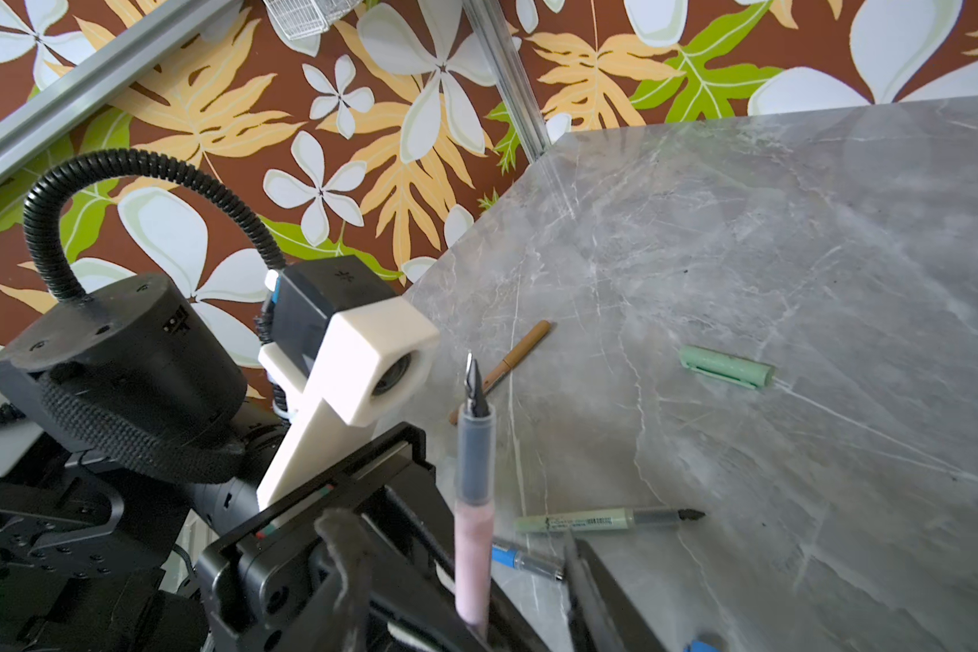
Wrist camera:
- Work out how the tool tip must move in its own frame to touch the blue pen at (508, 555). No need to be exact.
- Right by 3 cm; down by 16 cm; forward by 12 cm
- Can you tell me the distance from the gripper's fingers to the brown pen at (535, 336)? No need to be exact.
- Roughly 32 cm
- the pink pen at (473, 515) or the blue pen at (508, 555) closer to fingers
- The pink pen
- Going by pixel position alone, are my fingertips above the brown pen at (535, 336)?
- No
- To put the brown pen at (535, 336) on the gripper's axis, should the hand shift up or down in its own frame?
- Down
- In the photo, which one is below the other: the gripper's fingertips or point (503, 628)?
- Point (503, 628)
